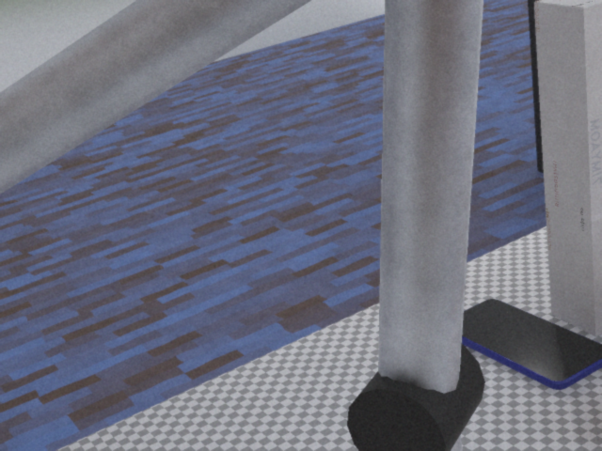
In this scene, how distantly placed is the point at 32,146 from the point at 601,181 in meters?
0.469

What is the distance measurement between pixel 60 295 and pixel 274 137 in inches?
56.11

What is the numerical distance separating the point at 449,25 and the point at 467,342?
17.16 inches

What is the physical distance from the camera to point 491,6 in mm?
5863

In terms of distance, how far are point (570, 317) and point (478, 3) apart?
45.7 centimetres

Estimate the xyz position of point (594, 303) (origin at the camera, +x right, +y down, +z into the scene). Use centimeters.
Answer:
(25.2, 6.7, 82.0)

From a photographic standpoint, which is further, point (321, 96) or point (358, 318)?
point (321, 96)

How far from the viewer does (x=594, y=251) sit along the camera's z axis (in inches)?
31.55

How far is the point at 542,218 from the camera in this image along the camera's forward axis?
9.228 feet

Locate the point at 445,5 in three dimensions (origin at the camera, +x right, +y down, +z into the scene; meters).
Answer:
(0.070, -0.106, 0.460)

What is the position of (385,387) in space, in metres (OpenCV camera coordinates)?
(0.049, 0.095, 0.560)

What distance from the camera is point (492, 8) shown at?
5778 millimetres

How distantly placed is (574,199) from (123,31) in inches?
17.71

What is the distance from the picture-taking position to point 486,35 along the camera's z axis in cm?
514.5

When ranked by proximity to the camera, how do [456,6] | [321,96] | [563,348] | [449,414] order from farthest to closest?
[321,96], [563,348], [449,414], [456,6]

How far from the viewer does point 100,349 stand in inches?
97.01

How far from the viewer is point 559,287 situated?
0.857 meters

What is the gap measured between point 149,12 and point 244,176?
3089 mm

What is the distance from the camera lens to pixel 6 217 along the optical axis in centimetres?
354.6

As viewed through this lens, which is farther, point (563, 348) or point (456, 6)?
point (563, 348)

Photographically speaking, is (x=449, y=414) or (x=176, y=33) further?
(x=449, y=414)

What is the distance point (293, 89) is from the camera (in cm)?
467.8

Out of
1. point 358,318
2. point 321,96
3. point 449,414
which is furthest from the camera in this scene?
point 321,96
